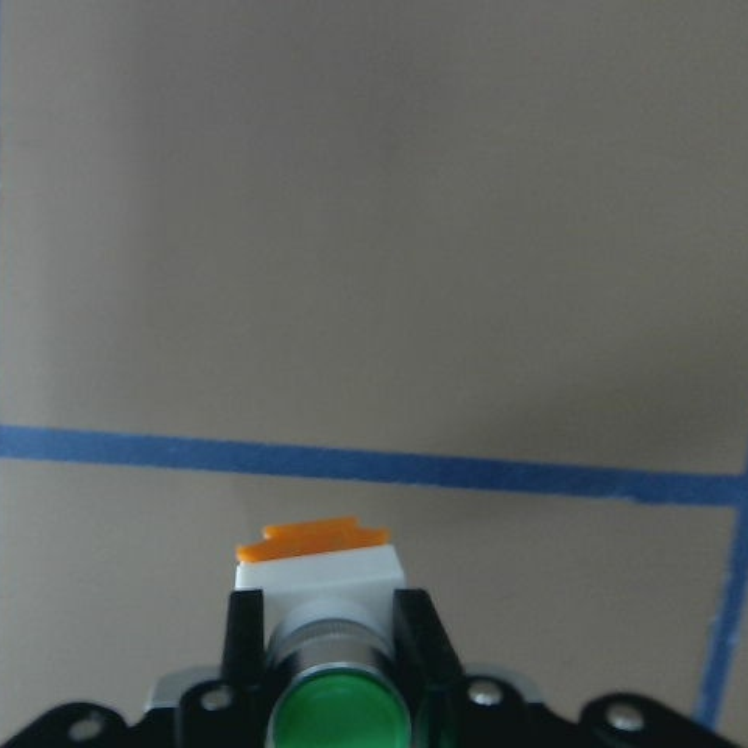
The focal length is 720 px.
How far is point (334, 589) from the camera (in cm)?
15.6
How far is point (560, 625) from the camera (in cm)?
22.9
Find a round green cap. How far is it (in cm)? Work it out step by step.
Position in the image: (337, 709)
Edges: (276, 709), (404, 709)
Size in pixels = 404 - 276 = 128 px
True size: about 2.3 cm
Distance = focal length * true size / size in pixels = 720 * 2.3 / 128 = 12.9 cm
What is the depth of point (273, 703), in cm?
13.0
